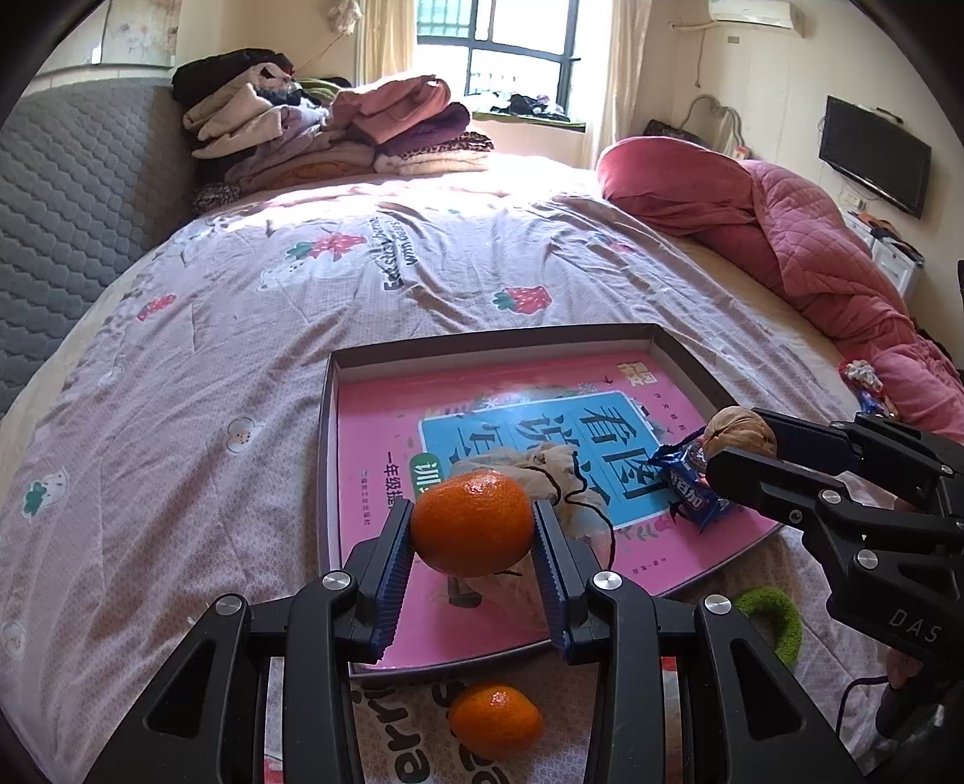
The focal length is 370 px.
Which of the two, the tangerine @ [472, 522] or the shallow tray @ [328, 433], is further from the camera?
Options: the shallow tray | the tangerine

the shallow tray

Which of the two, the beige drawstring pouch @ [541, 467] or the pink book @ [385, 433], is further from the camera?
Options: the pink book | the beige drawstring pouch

the pink book

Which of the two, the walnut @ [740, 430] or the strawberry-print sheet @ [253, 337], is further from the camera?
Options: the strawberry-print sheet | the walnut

the strawberry-print sheet

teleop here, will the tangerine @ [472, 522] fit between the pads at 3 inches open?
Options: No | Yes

Yes

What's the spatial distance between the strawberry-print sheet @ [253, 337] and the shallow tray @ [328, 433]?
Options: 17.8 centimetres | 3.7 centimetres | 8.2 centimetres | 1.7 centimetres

17.8 centimetres

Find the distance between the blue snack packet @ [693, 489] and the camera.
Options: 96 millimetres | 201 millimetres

201 millimetres

